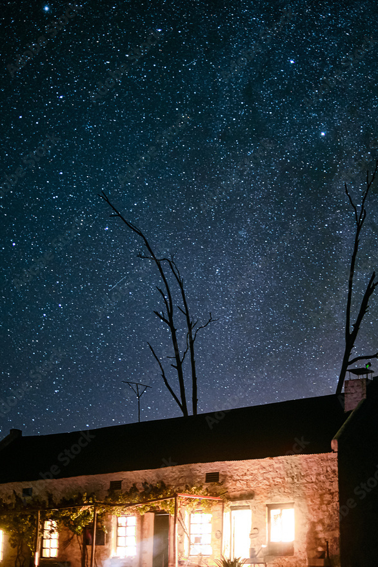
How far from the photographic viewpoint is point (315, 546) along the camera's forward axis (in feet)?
50.2

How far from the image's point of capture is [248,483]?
16927 mm

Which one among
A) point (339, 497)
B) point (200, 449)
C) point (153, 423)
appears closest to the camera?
point (339, 497)

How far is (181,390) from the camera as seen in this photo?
30160 millimetres

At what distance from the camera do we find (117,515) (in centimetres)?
1904

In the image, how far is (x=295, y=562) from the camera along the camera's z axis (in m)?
15.4

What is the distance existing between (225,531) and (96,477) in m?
4.89

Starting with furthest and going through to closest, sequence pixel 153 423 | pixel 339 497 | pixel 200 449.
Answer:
pixel 153 423
pixel 200 449
pixel 339 497

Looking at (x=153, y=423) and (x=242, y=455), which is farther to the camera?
(x=153, y=423)

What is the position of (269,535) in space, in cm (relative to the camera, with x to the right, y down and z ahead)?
(205, 641, 1621)

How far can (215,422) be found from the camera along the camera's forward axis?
20676 mm

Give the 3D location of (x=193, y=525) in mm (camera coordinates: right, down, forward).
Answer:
(115, 6655, 17537)

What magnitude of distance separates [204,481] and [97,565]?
443cm

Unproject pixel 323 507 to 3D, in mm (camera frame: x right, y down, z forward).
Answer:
(3265, 5445, 15506)

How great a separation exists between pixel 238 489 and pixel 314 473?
2.30m

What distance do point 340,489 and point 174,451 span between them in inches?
220

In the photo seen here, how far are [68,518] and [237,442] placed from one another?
19.4 feet

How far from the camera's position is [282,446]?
16880mm

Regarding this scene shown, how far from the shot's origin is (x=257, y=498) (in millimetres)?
16662

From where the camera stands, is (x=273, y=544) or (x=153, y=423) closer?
(x=273, y=544)

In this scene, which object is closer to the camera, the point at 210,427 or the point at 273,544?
the point at 273,544

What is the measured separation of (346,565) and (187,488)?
476 centimetres

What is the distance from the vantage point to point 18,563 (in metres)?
20.9
